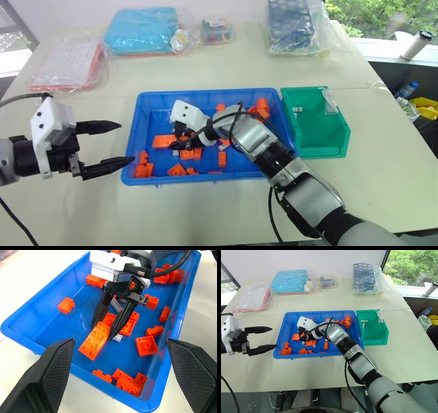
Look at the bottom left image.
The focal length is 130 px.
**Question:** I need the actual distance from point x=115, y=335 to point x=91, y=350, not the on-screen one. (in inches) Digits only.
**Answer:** 1.9

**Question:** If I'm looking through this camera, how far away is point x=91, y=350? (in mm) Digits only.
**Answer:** 213

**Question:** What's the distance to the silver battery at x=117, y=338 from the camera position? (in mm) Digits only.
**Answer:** 230

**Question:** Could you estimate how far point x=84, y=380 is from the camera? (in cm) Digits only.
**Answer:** 15.4

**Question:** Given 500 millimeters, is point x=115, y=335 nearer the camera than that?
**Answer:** Yep

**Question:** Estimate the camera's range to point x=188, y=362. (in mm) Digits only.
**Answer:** 74

